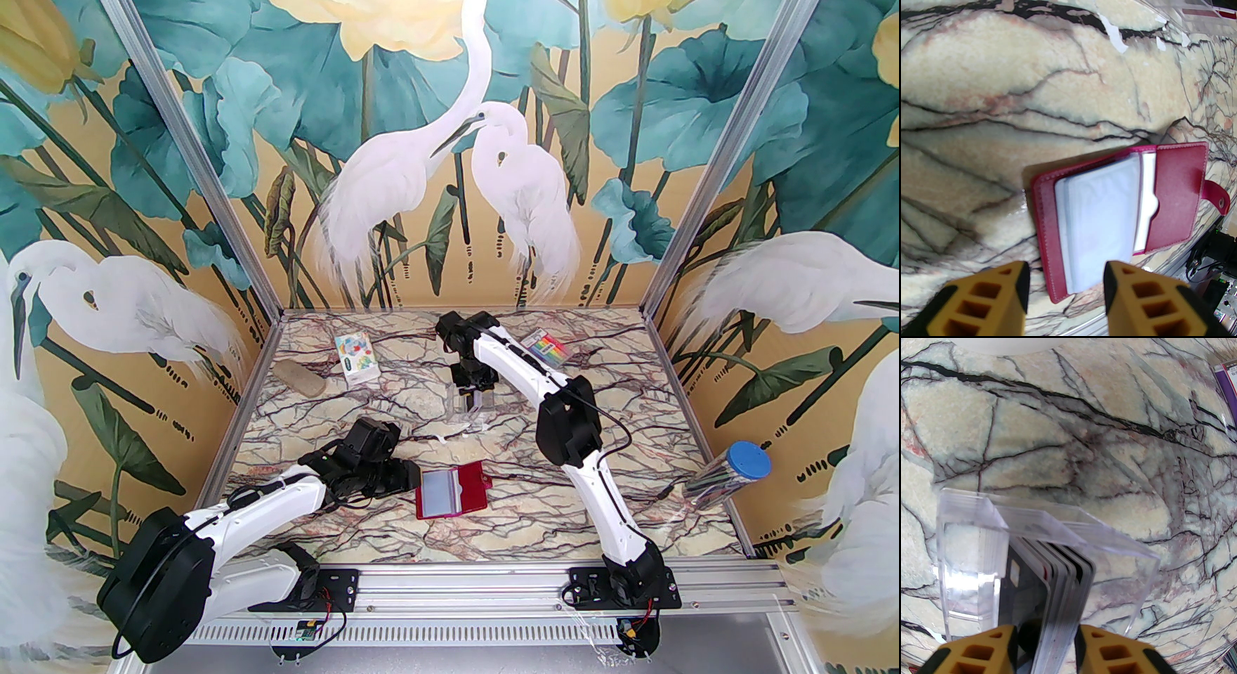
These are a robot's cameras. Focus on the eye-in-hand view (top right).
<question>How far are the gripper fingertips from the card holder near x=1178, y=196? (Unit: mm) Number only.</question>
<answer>131</answer>
